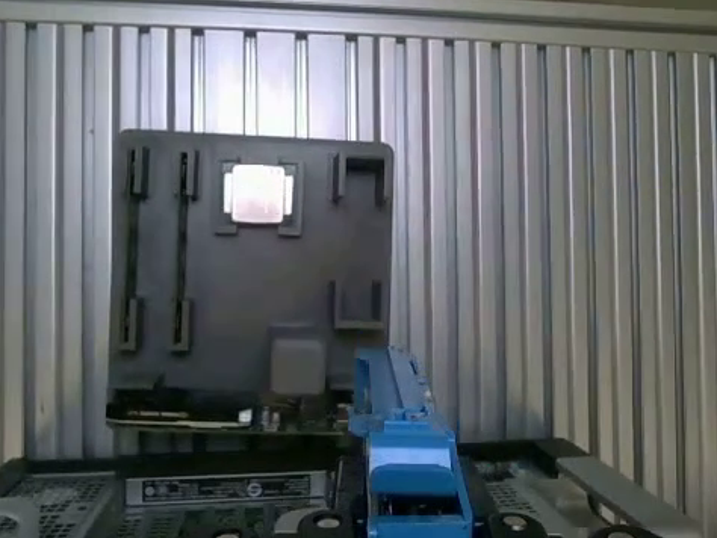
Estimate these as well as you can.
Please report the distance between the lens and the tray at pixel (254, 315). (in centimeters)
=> ~44.6 cm
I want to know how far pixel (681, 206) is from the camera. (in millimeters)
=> ~513 mm
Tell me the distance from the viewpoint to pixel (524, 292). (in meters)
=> ~0.493 m
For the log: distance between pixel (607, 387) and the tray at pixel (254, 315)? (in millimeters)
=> ~299 mm
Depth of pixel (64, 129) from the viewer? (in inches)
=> ~17.2 in
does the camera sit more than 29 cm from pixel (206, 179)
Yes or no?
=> yes
